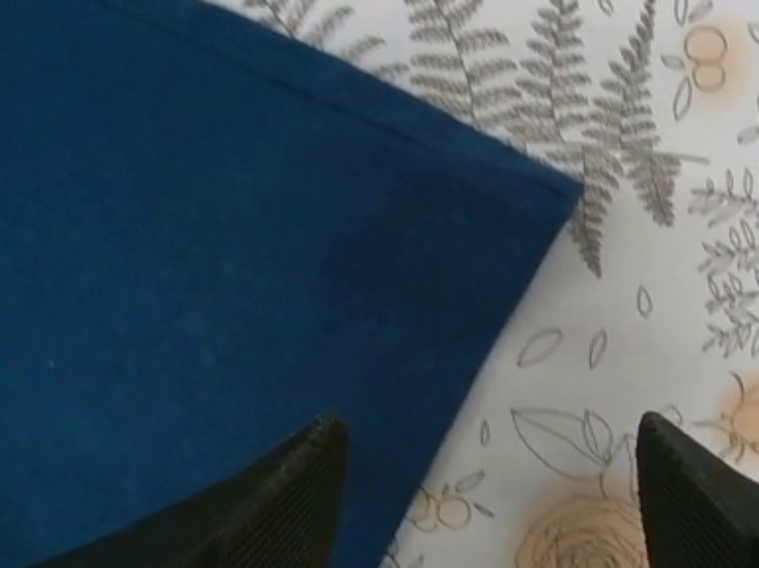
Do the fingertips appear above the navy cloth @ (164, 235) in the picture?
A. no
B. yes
A. no
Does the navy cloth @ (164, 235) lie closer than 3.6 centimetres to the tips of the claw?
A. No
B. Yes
A. No
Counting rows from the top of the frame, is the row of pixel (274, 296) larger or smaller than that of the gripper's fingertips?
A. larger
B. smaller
B. smaller
